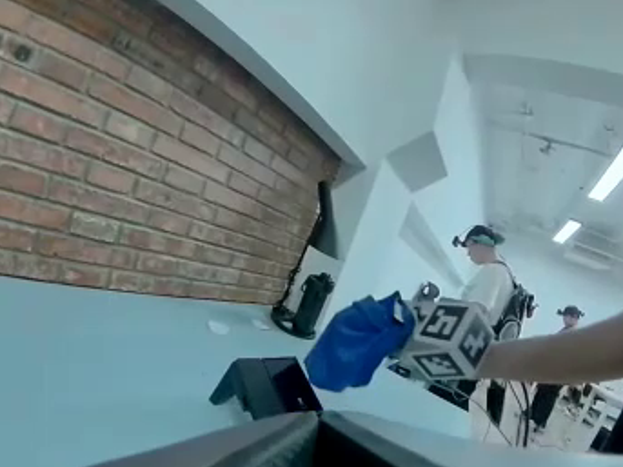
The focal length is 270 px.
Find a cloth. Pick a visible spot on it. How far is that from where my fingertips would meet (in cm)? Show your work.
Where the fingertips would meet: at (335, 400), depth ≈ 11.0 cm
Cloth: at (365, 333), depth ≈ 36.7 cm
Forward = object depth − fingertip depth = 36.7 − 11.0 = 25.7 cm
Right of the fingertips ≈ 5.9 cm
Down from the fingertips ≈ 2.7 cm
Distance = √(forward² + right² + down²) = √(25.7² + 5.9² + 2.7²) = 26.5 cm
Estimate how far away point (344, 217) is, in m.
1.109
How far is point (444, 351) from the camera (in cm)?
28.1
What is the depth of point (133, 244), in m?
0.611
